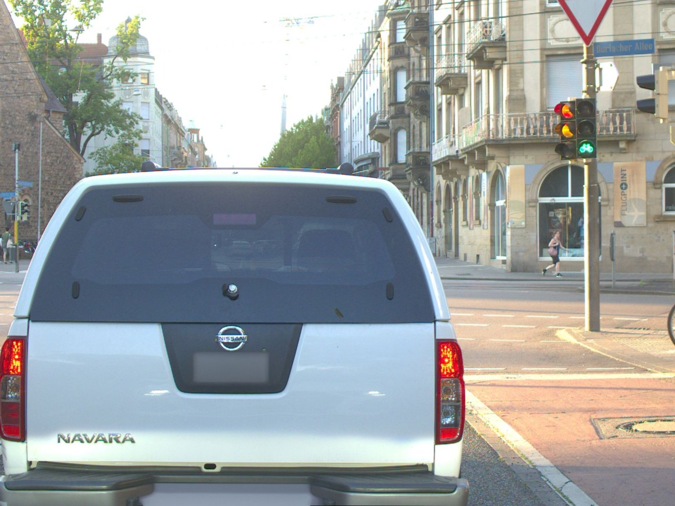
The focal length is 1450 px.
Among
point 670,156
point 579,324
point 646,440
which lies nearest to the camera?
point 646,440

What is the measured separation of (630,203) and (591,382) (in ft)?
122

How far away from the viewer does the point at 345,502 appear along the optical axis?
5.25 m

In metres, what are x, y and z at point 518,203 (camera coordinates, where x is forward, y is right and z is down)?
(52.11, 6.51, -1.79)

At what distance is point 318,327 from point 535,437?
5552mm

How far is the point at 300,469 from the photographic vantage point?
17.2ft

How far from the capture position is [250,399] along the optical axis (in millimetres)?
5266

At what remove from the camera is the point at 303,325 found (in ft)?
17.4

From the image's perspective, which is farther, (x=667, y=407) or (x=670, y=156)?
(x=670, y=156)

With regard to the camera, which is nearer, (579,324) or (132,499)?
(132,499)

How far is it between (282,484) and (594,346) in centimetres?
1317

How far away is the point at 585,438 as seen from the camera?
10.4 meters

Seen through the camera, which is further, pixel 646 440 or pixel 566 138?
pixel 566 138

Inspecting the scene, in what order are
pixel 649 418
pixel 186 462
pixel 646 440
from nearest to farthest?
pixel 186 462, pixel 646 440, pixel 649 418

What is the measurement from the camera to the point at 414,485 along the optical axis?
5.28 meters

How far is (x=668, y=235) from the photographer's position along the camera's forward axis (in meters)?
49.6

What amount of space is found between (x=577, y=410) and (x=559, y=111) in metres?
39.6

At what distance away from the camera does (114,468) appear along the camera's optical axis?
5281 mm

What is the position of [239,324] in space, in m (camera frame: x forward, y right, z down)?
(5.29, -0.36, 0.26)

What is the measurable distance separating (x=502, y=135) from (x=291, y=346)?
51602mm

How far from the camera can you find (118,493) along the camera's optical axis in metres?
5.17

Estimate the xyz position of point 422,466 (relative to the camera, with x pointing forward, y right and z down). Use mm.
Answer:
(5264, 309, 774)

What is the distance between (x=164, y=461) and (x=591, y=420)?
6605mm
